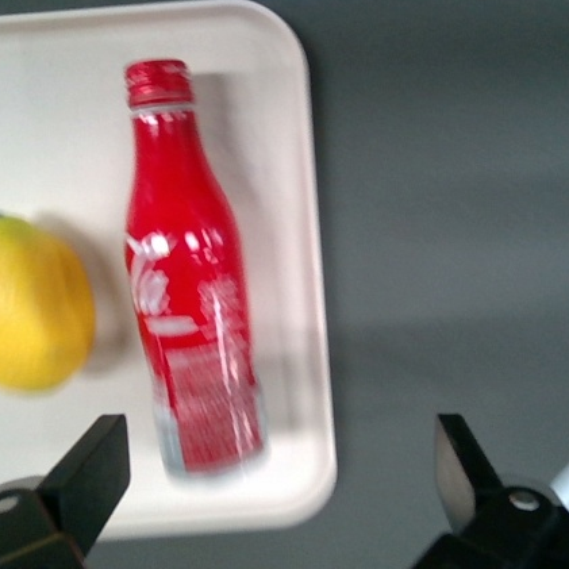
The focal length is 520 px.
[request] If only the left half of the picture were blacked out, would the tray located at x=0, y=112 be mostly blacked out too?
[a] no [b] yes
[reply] [b]
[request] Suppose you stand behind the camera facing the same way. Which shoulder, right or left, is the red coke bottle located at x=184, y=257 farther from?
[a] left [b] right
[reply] [b]
